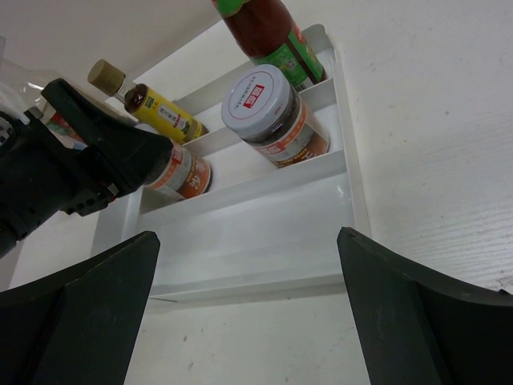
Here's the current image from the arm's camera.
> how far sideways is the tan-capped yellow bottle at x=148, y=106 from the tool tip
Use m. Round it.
0.11 metres to the left
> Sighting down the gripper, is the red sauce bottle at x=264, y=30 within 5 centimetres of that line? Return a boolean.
true
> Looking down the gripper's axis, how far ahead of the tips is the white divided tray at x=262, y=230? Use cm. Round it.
10 centimetres
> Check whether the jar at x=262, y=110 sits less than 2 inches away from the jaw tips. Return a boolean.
false
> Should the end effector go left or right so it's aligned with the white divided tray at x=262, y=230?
right
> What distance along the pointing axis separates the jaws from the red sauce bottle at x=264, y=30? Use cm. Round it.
19 centimetres
